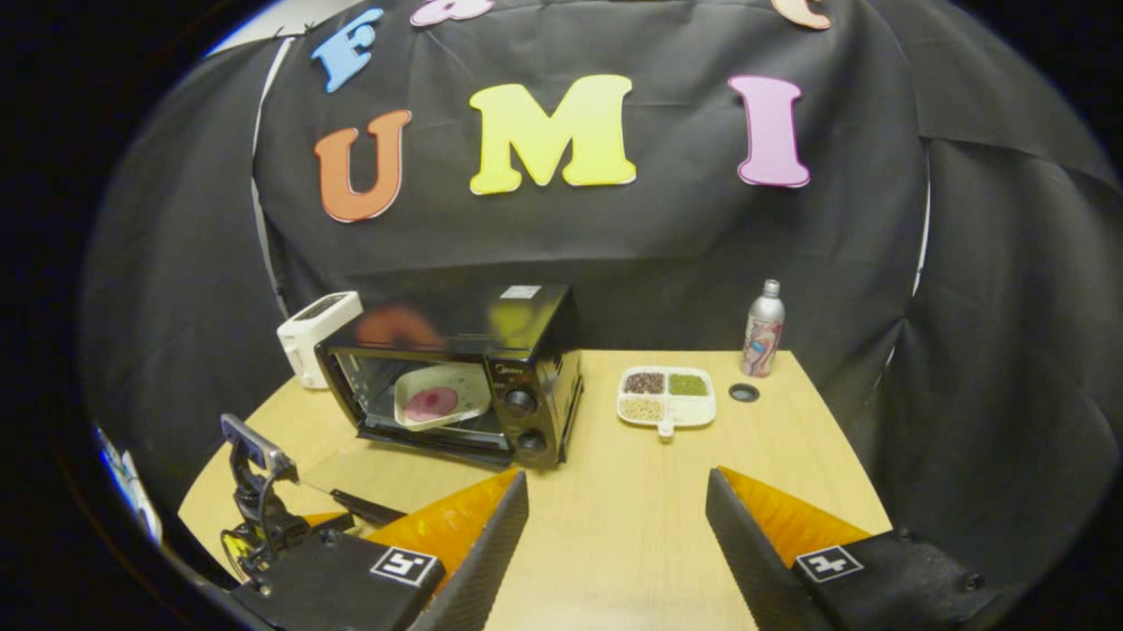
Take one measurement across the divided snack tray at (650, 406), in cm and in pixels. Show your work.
Actual size ~ 16.0 cm
Opposite edges: (616, 400), (715, 403)
Size in the image = sqrt((715 - 616)**2 + (403 - 400)**2) = 99 px
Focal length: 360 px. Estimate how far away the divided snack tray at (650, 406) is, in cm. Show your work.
Depth = focal length * actual size / size in the image = 360 * 16.0 / 99 = 58.2 cm
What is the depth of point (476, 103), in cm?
60.8
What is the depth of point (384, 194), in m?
0.71
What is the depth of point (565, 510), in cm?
38.5
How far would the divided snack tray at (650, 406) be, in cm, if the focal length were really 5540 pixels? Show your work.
Depth = focal length * actual size / size in the image = 5540 * 16.0 / 99 = 895.4 cm
